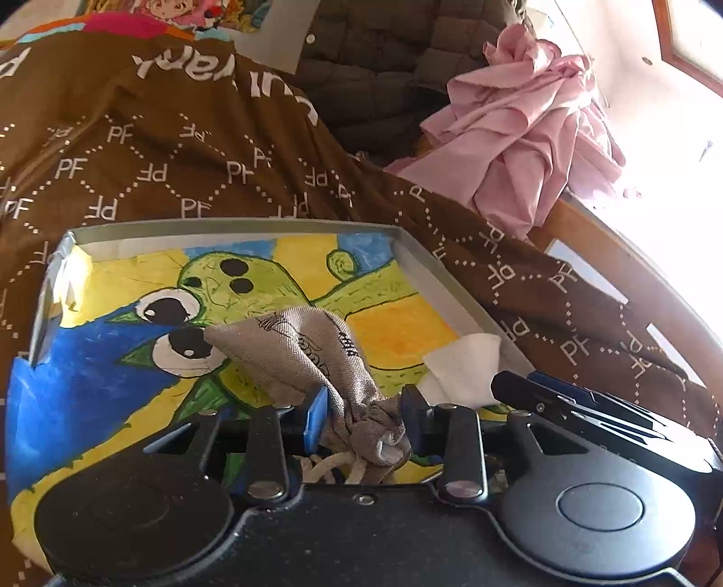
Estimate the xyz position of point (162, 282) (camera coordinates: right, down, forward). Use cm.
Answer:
(-16.3, -2.4, 23.7)

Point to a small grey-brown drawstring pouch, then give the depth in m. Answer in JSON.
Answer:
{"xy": [312, 356], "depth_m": 0.164}

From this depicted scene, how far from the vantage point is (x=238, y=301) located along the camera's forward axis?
10.14 inches

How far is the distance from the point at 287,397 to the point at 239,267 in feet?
0.518

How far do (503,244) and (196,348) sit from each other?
0.327 metres

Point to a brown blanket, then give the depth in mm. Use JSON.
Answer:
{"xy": [190, 149], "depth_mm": 296}

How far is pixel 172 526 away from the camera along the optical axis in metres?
0.044

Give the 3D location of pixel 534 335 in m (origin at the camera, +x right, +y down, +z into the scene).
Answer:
(0.167, 0.023, 0.306)

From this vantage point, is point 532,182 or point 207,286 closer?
point 207,286

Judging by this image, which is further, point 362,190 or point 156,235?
point 362,190

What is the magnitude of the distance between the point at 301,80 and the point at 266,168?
0.370 metres

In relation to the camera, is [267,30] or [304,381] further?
[267,30]

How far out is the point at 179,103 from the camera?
0.992 feet

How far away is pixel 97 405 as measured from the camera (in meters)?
0.148

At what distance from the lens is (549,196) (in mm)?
389

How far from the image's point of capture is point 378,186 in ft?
1.391

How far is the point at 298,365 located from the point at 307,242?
0.204m

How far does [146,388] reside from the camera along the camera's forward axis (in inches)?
6.82

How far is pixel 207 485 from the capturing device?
0.186 feet

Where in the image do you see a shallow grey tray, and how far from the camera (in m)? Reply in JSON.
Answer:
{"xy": [415, 266], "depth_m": 0.368}
